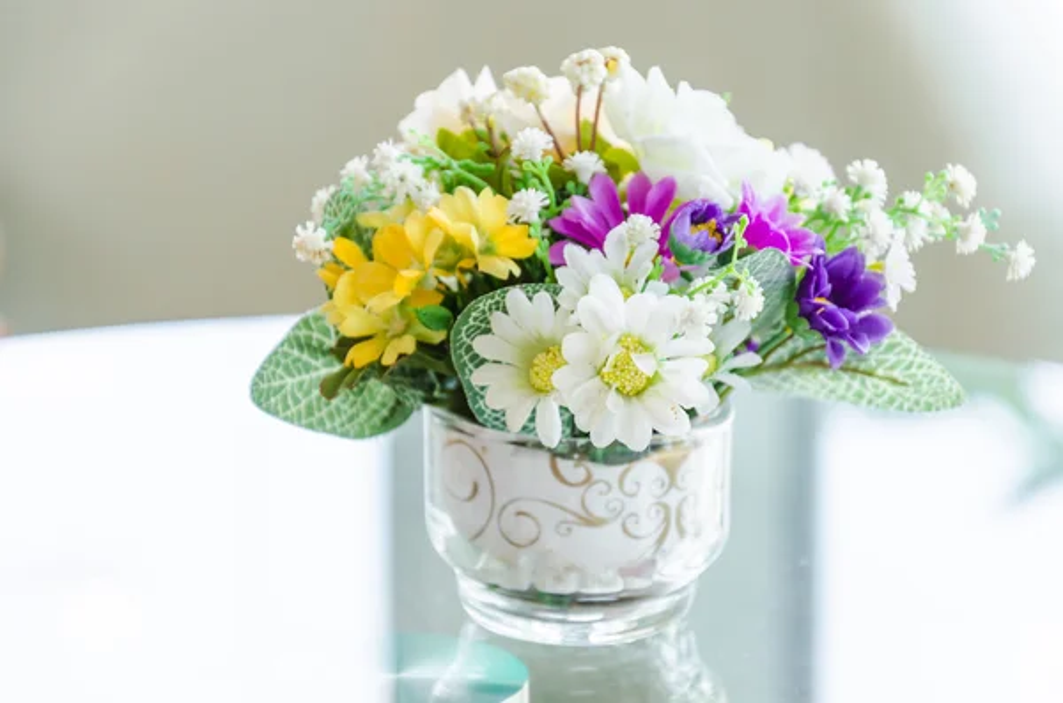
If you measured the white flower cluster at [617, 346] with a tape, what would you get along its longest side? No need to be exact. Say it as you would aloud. Seven centimetres.
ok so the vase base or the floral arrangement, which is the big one The floral arrangement.
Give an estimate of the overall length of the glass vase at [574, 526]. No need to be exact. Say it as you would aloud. Eight centimetres.
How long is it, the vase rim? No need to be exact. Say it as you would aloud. Eight centimetres.
